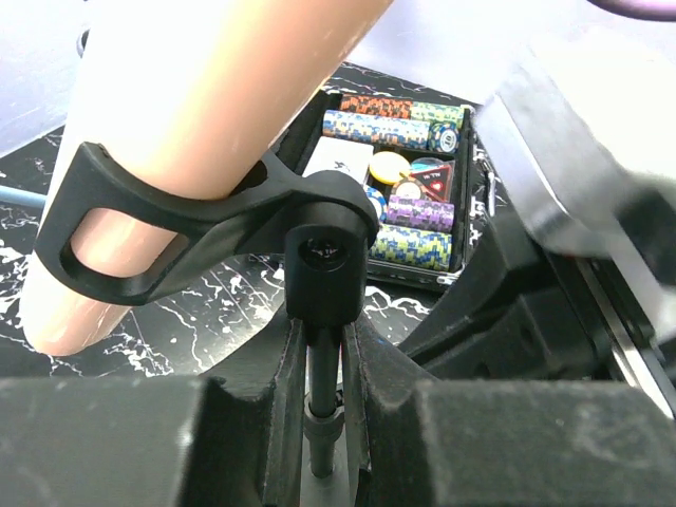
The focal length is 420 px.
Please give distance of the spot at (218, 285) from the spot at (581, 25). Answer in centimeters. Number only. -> 54.1
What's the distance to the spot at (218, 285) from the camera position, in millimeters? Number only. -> 423
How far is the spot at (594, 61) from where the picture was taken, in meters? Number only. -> 0.076
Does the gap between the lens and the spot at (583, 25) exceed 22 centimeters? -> yep
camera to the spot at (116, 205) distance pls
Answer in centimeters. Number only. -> 7.4
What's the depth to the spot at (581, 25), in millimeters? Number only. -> 511
